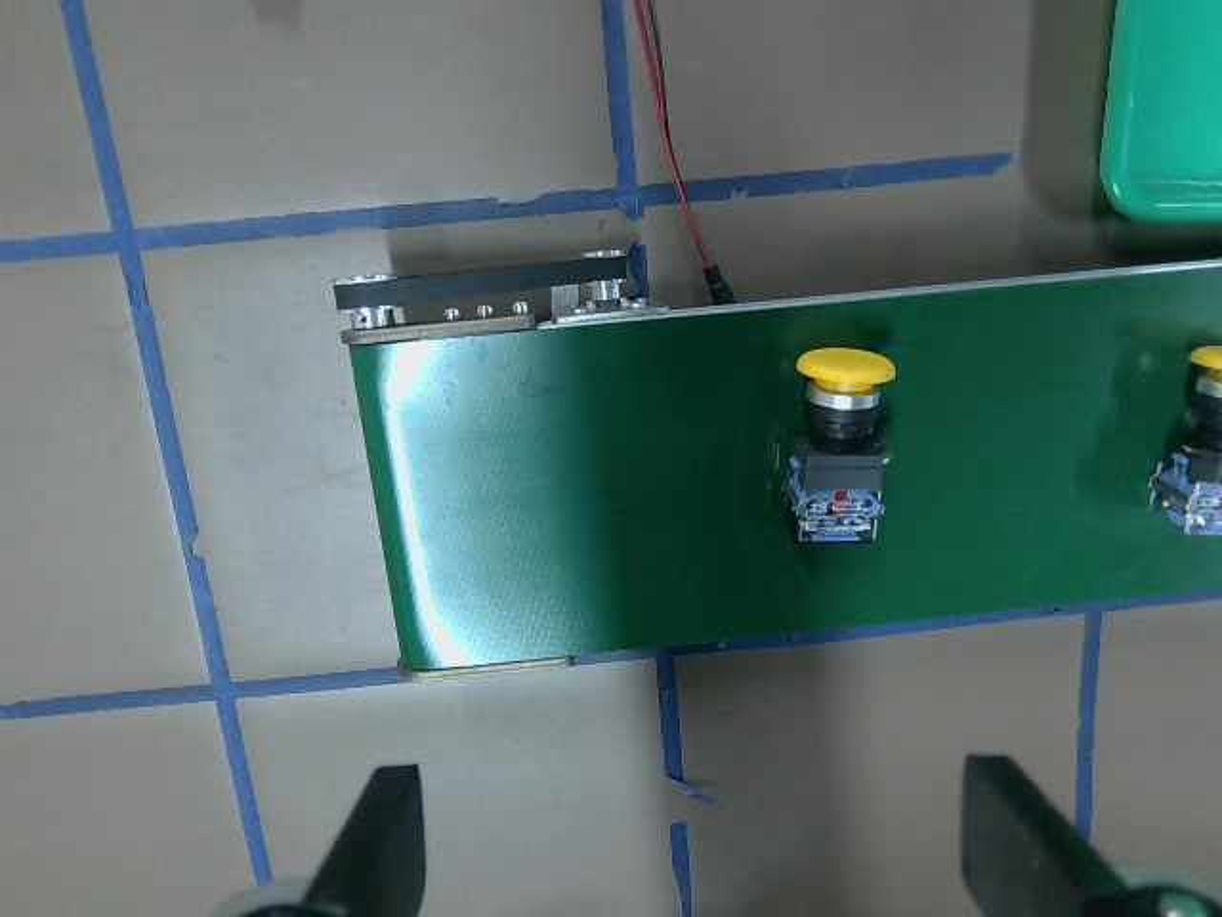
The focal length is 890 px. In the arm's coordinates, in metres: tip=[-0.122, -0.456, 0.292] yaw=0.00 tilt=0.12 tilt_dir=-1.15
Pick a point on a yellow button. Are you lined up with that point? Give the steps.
Yellow button: pixel (846, 371)
Where the gripper would land: (621, 478)
Error right in the picture ≈ 0.090 m
Error up in the picture ≈ 0.047 m
Picture right, in the arm's axes = (cos(yaw), sin(yaw)) = (cos(0.00), sin(0.00)) = (1.000, 0.000)
Picture up, in the arm's axes = (-sin(yaw), cos(yaw)) = (0.000, 1.000)
Move = error right * picture right + error up * picture up = 0.090 * (1.000, 0.000) + 0.047 * (0.000, 1.000) = (0.090, 0.047) m
Target = tip + move = (-0.122, -0.456) + (0.090, 0.047) = (-0.032, -0.409) m
Length of the move = sqrt(0.090^2 + 0.047^2) = 0.102 m
Lined up (within 0.02 m)? 0.102 >= 0.02, so no
